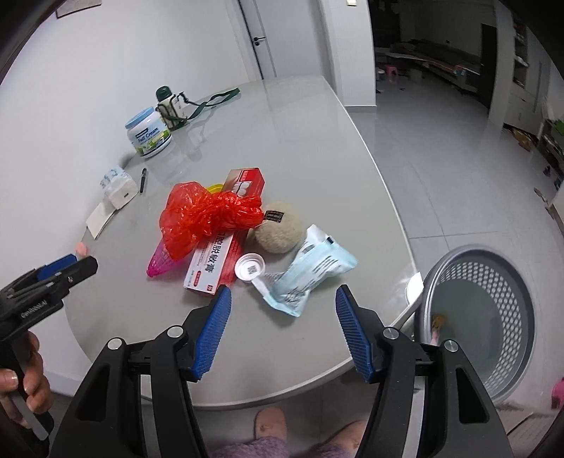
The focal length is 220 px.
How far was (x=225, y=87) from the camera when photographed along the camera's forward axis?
5.069 feet

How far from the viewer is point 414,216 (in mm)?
1133

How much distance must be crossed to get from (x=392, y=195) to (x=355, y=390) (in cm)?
114.4

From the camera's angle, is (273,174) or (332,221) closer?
(332,221)

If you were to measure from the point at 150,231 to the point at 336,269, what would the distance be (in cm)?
37.4

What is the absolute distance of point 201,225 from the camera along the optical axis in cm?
25.3

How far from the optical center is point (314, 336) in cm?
22.8

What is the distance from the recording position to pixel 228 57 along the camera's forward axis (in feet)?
4.720

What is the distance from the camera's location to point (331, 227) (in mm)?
305

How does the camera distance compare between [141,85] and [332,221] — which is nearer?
[332,221]

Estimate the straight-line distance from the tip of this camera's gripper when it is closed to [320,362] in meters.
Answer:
0.133

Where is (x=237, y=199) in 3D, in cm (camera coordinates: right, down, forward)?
(-5.4, -4.9, 25.5)

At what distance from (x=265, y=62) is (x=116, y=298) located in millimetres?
2643

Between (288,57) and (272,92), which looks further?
(288,57)

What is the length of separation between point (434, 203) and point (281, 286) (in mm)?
1379

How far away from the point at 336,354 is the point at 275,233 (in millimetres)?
162

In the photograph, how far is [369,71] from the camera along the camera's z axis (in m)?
1.585

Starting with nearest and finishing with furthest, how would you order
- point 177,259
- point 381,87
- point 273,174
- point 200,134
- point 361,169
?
point 177,259
point 361,169
point 273,174
point 200,134
point 381,87

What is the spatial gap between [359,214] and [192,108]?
2.808ft

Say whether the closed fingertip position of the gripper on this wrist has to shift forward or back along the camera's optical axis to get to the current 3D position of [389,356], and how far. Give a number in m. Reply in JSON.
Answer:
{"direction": "back", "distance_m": 0.065}

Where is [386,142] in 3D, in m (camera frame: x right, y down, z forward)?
(0.906, -0.848, 1.592)

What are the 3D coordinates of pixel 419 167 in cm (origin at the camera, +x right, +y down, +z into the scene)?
(104.6, -55.5, 135.5)

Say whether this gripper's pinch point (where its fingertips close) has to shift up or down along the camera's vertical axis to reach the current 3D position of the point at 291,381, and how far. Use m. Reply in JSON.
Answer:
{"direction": "down", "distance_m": 0.119}

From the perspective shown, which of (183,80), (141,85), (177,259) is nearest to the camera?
(177,259)

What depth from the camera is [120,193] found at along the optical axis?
18.21 inches

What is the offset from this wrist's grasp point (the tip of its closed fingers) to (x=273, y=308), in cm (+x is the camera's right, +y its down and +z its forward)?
(-1.3, 4.7, 12.8)

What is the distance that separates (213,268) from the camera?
259 mm
